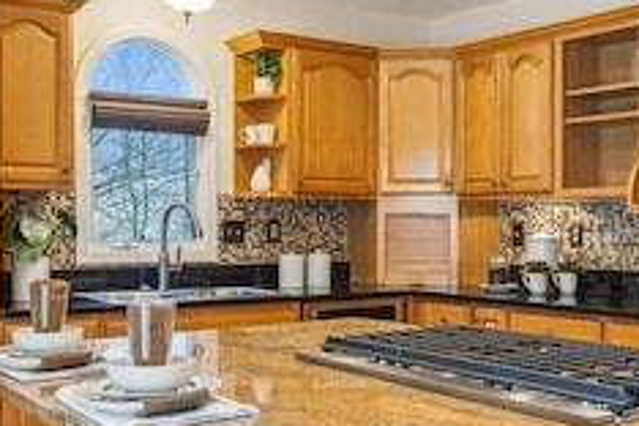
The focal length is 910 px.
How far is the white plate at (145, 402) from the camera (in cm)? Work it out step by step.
Opposite edges: (59, 395), (213, 394)
Actual span ≈ 27.6 cm
Span in the image = √((213 - 59)² + (395 - 394)²) = 154 px
Distance from the camera = focal length × actual span / span in the image = 910 × 27.6 / 154 = 163.1 cm
